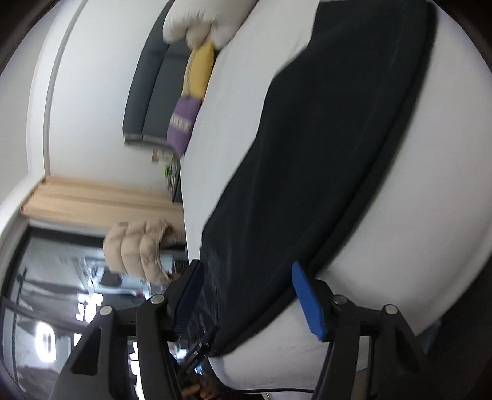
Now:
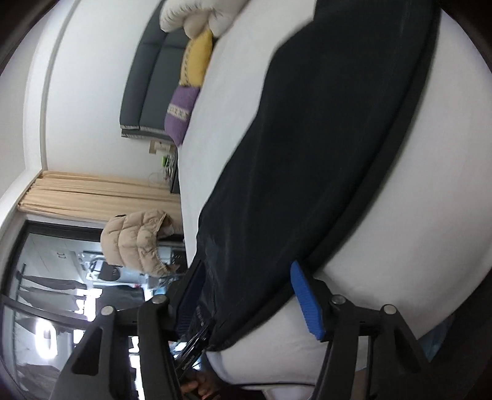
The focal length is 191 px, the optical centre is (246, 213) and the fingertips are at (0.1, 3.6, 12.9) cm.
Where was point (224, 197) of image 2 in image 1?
[226, 214]
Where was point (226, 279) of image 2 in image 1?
[228, 288]
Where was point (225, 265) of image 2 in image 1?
[227, 276]
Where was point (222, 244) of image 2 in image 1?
[224, 258]
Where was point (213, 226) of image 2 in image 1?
[215, 240]
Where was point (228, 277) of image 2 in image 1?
[230, 286]
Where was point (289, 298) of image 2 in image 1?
[291, 301]
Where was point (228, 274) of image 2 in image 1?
[230, 284]
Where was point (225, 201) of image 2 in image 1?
[227, 217]
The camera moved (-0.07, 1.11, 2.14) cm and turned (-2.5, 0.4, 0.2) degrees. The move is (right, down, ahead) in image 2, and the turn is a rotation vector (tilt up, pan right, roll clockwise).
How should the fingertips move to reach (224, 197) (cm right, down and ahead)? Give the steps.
Same point in image 1: (226, 214)
Lens distortion: small
Corrected for the turn = (226, 214) rotated by (2.5, -0.4, -0.2) degrees = (225, 206)
Parallax in y = 206 − 197 = 9 px, too small to triangulate
Depth ≈ 30.5 cm
Right of the camera = (x − centre x) × depth / focal length = (224 − 246) × 30.5 / 191 = -3.5 cm
Down from the camera = (y − centre y) × depth / focal length = (197 − 213) × 30.5 / 191 = -2.6 cm
From the fingertips = (right, down, depth) − fingertips = (-3.5, -2.6, 30.5) − (0.1, 3.6, 12.9) = (-3.6, -6.2, 17.6) cm
Would closing now pinch that exact spot? no
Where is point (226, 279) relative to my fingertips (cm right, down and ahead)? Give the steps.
Same point in image 1: (228, 288)
Lens distortion: small
Corrected for the turn = (228, 288) rotated by (2.5, -0.4, -0.2) degrees = (227, 279)
Parallax in x = 227 − 226 = 1 px, too small to triangulate
Depth ≈ 25.9 cm
Right of the camera ≈ -2.8 cm
Down from the camera ≈ 9.3 cm
From the fingertips = (right, down, depth) − fingertips = (-2.8, 9.3, 25.9) − (0.1, 3.6, 12.9) = (-2.9, 5.7, 13.0) cm
Would closing now pinch that exact spot? no
